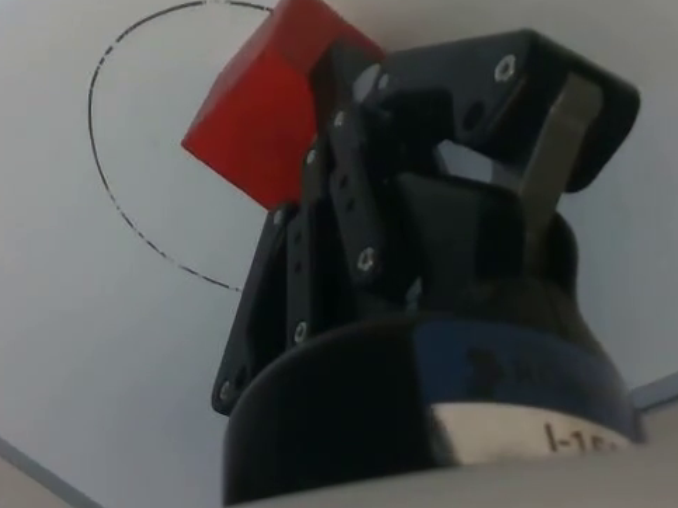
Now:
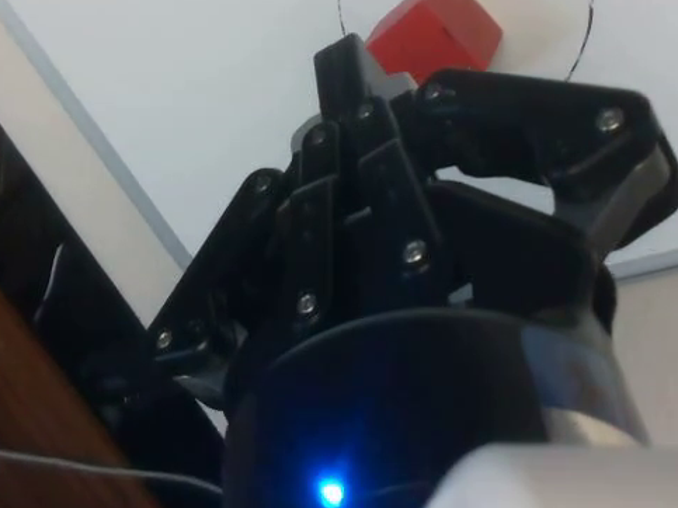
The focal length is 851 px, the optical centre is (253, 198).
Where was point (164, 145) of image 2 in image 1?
out of view
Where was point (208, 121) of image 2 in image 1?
[19, 343]
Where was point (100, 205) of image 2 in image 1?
out of view
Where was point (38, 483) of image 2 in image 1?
out of view
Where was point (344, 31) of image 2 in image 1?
[131, 221]
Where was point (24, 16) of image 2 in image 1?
out of view
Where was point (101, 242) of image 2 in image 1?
out of view
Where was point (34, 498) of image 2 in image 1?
out of view
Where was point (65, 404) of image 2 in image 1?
out of view
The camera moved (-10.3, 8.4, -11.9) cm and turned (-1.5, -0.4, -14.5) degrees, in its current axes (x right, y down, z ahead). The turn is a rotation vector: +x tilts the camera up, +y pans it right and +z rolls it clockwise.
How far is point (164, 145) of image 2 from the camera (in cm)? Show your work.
Match in image 1: out of view, so can't triangulate
Estimated depth ≈ 59.9 cm
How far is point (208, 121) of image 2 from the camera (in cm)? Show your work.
Match in image 1: (19, 343)
Lens distortion: small
Corrected for the turn = (19, 343) rotated by (1.5, 0.4, 14.5) degrees = (0, 258)
Shift in x = 0 − 208 = -208 px
Pixels from centre = 0 − 253 = -253 px
Depth = (focal length × move right − pixels from centre × move ahead) ÷ shift = (851 × (-10.3) − (-253) × (-11.9)) ÷ (-208) = (-8765.3 − 3010.7) ÷ (-208) = -11776 ÷ (-208) = 56.6 cm
